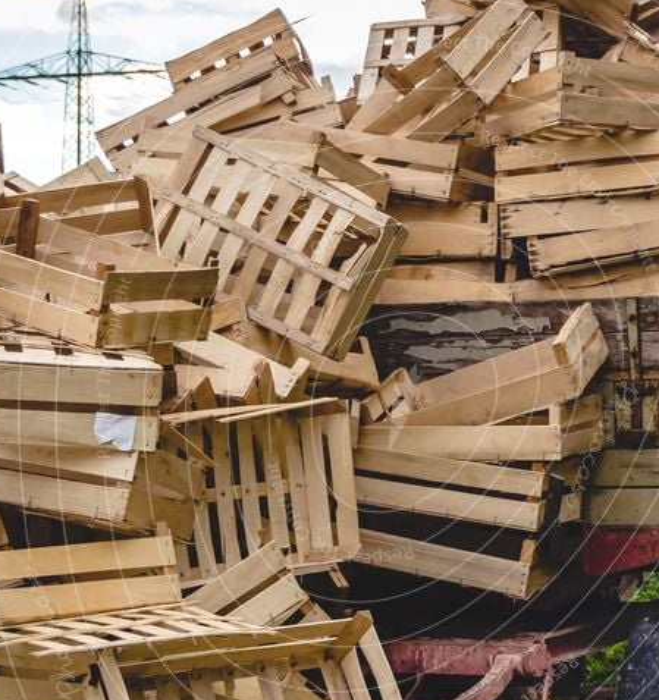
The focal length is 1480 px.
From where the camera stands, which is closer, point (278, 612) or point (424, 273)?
point (278, 612)

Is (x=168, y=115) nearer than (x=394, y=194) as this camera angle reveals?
No

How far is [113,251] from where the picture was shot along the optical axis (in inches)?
242

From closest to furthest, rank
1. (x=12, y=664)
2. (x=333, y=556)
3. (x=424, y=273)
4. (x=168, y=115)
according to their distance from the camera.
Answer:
(x=12, y=664) < (x=333, y=556) < (x=424, y=273) < (x=168, y=115)

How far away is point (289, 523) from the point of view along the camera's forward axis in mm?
5558

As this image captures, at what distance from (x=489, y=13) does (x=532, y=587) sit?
2.82 metres

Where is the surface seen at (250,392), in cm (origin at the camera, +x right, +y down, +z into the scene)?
(-29, 16, 539)

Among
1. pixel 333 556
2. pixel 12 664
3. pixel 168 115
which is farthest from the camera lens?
pixel 168 115

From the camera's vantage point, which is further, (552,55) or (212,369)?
(552,55)

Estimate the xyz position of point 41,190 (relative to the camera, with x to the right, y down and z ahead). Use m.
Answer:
(-1.28, -0.71, 6.74)

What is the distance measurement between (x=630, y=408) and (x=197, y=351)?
171 cm

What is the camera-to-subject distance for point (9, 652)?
4559mm

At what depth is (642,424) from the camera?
18.8 feet

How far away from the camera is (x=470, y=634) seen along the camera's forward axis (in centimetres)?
574

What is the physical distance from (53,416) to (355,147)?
2.78 m

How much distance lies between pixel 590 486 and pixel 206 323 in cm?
171

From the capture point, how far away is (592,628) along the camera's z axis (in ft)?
19.3

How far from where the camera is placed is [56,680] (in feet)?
14.6

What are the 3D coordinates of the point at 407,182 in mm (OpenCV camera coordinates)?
(350, -749, 6683)

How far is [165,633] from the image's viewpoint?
418 centimetres

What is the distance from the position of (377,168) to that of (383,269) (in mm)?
1010

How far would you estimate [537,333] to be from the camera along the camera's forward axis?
6025 mm

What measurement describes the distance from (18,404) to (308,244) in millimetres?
1858
